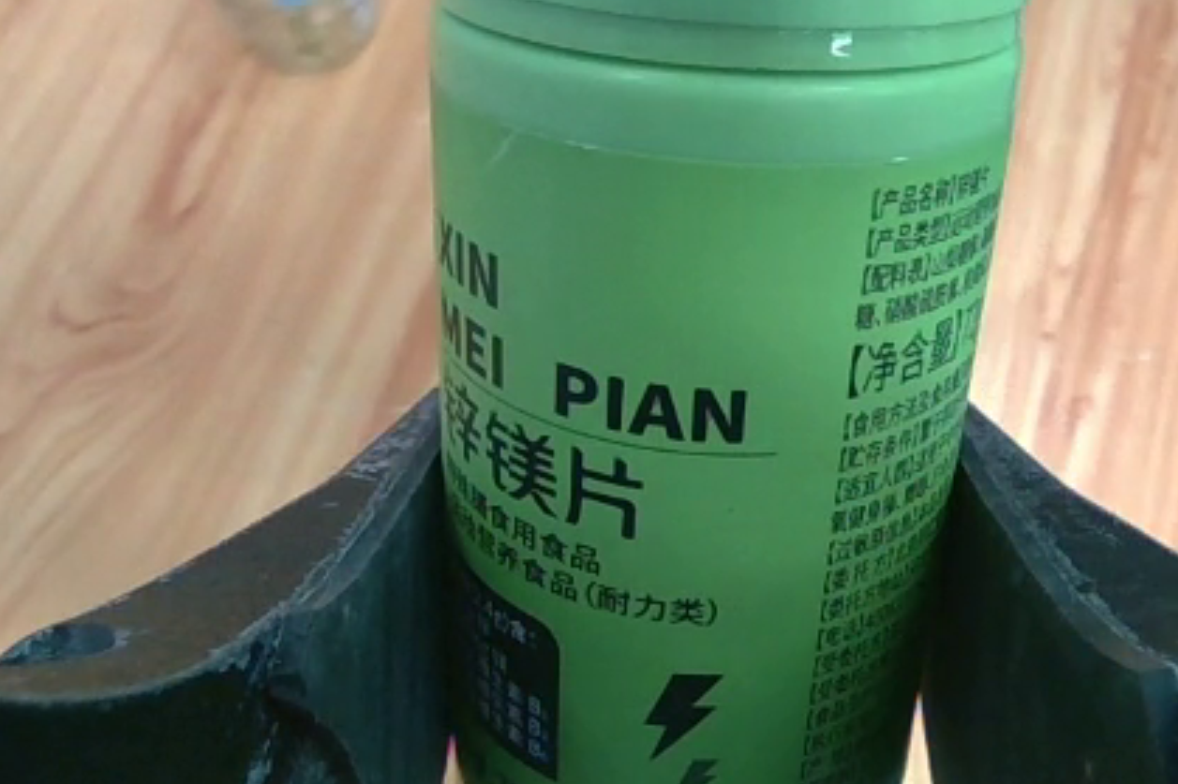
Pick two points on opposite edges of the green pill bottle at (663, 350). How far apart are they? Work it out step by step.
Physical size ≈ 4.5 cm
Edges: (442, 338), (967, 368)
Size in the image = √((967 - 442)² + (368 - 338)²) = 526 px
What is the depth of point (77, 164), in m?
0.392
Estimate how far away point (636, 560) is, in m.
0.097
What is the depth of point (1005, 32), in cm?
9.3
